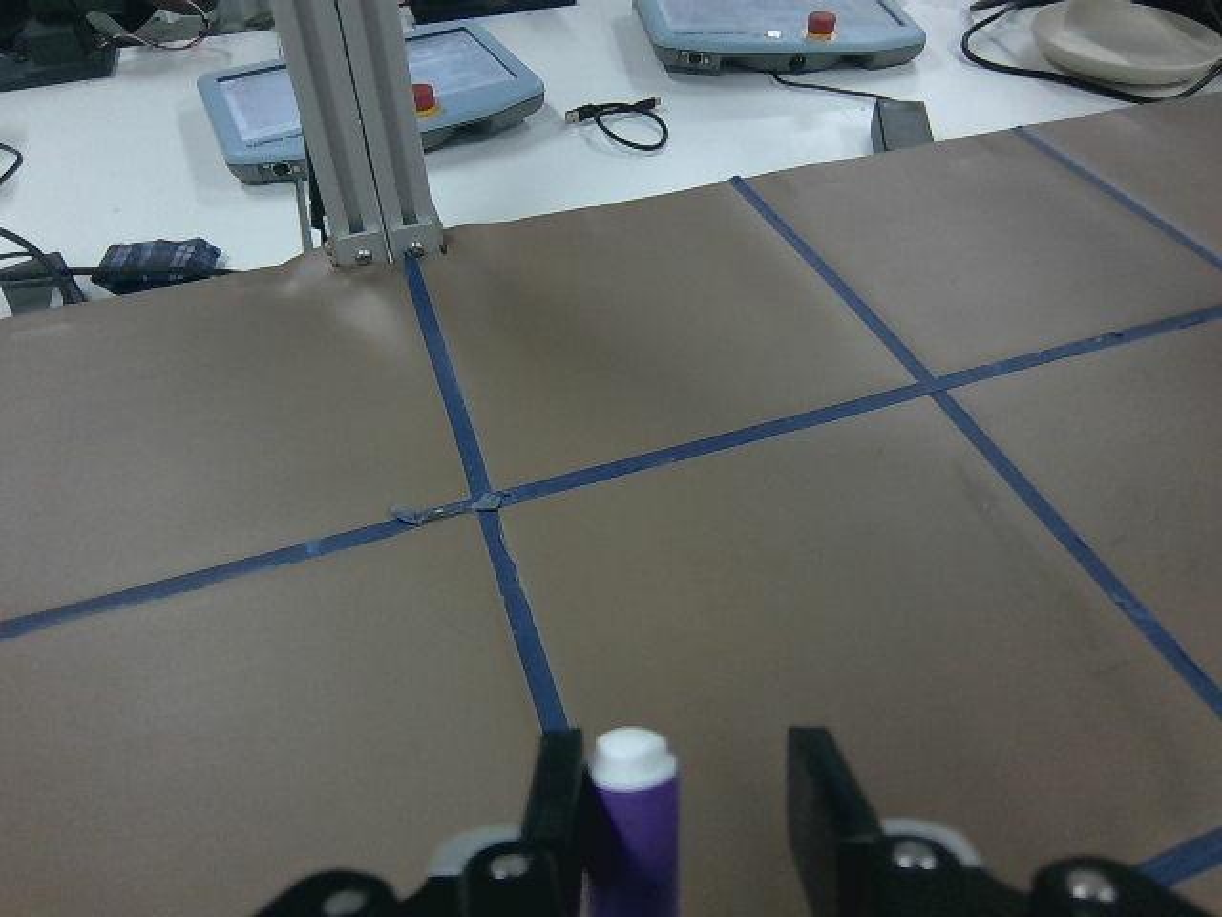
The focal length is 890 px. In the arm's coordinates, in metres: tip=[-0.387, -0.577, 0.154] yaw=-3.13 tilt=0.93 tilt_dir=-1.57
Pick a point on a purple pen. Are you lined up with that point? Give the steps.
Purple pen: at (632, 818)
Going straight down, the gripper lands at: (685, 779)
Error right in the picture ≈ -0.010 m
Error up in the picture ≈ -0.013 m
Picture right, in the arm's axes = (cos(yaw), sin(yaw)) = (cos(-3.13), sin(-3.13)) = (-1.000, -0.012)
Picture up, in the arm's axes = (-sin(yaw), cos(yaw)) = (0.012, -1.000)
Move = error right × picture right + error up × picture up = -0.010 × (-1.000, -0.012) + (-0.013) × (0.012, -1.000) = (0.010, 0.013) m
Target = tip + move = (-0.387, -0.577) + (0.010, 0.013) = (-0.377, -0.564) m
Length of the move = √(0.010² + 0.013²) = 0.016 m
Lined up (within 0.02 m)? 0.016 < 0.02, so yes
